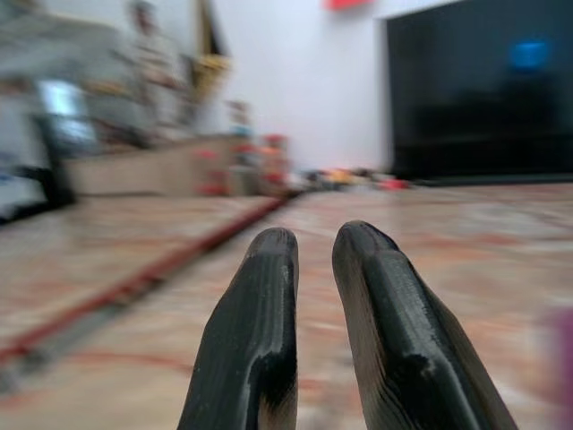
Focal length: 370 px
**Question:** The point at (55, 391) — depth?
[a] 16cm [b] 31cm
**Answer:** b

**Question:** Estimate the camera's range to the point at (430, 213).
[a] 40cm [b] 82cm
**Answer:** b

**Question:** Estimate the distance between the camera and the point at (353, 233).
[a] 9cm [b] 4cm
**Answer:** a

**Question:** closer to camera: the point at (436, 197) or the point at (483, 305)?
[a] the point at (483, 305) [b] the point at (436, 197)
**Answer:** a

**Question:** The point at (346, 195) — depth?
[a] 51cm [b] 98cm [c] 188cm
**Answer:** b

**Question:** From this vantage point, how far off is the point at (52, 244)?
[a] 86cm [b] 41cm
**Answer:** a

